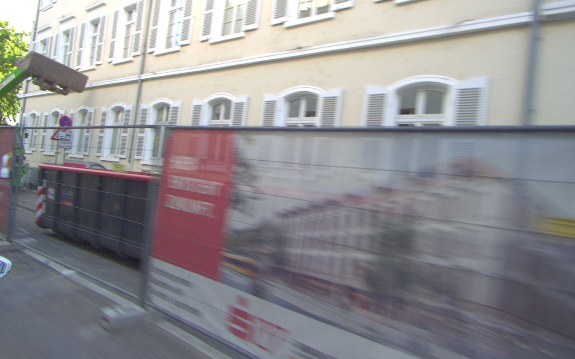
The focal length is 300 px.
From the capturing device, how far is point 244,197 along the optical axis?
248 cm

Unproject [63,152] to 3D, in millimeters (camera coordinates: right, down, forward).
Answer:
(-10750, -1621, 14112)

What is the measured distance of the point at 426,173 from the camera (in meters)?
1.75

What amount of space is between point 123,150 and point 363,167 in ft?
38.7

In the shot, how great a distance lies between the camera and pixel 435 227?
171cm

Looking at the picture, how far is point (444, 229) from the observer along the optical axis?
1694 millimetres

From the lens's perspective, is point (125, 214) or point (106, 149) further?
point (106, 149)

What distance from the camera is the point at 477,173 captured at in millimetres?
1617

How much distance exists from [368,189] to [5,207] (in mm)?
6115

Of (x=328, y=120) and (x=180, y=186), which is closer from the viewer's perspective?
(x=180, y=186)

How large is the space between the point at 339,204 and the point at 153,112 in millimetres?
10660

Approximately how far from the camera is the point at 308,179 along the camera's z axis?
7.12 ft

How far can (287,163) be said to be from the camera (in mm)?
2251

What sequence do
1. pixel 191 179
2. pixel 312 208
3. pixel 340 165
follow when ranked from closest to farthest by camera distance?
pixel 340 165, pixel 312 208, pixel 191 179

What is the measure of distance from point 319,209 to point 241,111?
6.89 metres

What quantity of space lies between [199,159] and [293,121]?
5.32m

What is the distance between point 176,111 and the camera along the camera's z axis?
993 centimetres

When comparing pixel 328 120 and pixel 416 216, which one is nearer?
pixel 416 216

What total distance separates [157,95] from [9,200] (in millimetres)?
6721

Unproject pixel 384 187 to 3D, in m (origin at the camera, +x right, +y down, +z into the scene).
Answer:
(0.61, 0.00, 1.88)

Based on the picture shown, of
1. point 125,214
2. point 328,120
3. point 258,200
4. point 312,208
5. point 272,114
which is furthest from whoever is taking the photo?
point 272,114

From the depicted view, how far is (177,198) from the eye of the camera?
2884 millimetres

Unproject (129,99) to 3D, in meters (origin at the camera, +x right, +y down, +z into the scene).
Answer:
(-6.21, -3.30, 11.52)
